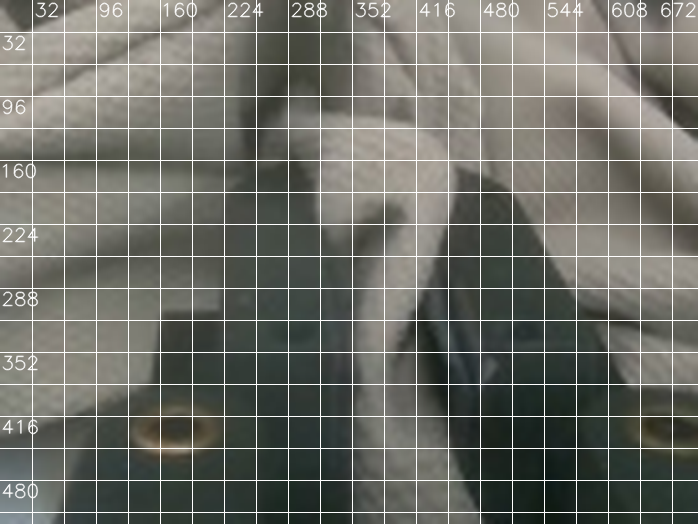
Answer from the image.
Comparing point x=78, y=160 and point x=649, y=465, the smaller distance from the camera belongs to point x=649, y=465.
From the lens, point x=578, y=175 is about 14.2 centimeters away.
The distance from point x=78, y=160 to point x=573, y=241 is 6.2 centimeters.
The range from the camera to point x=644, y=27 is 16.3 centimeters.
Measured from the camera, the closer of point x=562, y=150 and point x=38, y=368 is point x=38, y=368.
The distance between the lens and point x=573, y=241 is 13.4 centimeters.
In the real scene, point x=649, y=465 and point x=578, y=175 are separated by 7.7 centimeters, point to point.
